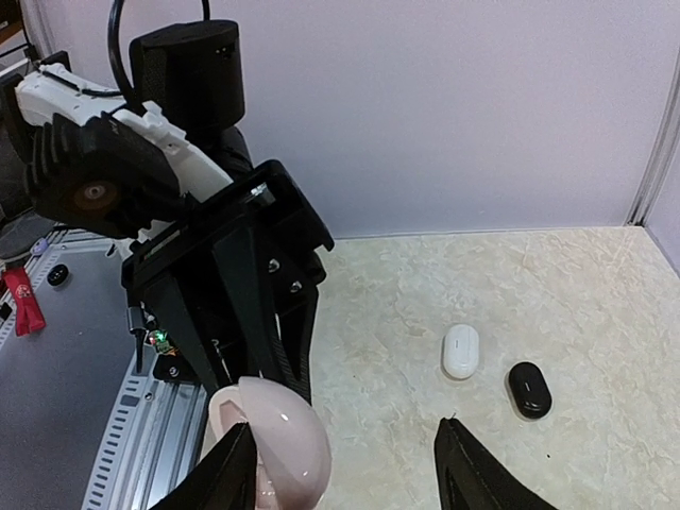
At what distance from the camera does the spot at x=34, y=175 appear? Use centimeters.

7.8 centimeters

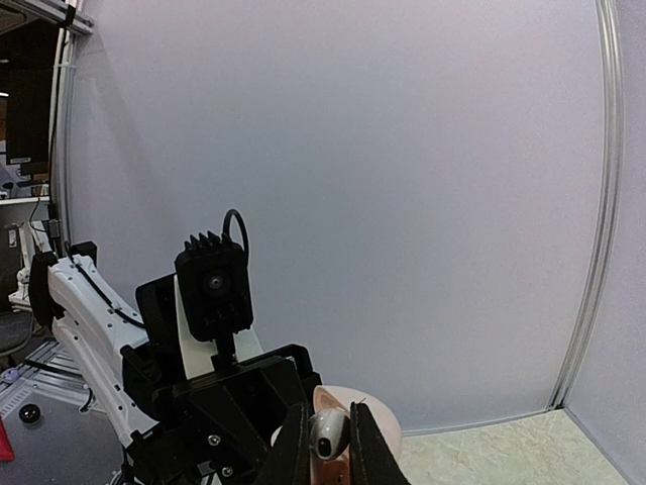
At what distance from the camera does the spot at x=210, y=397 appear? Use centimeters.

15.5 centimeters

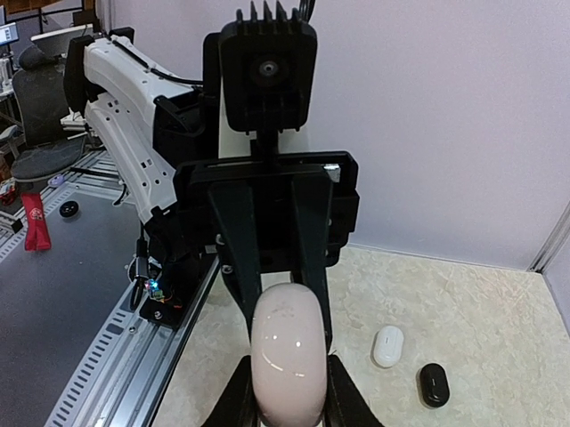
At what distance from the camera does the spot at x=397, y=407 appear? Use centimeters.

32.4 centimeters

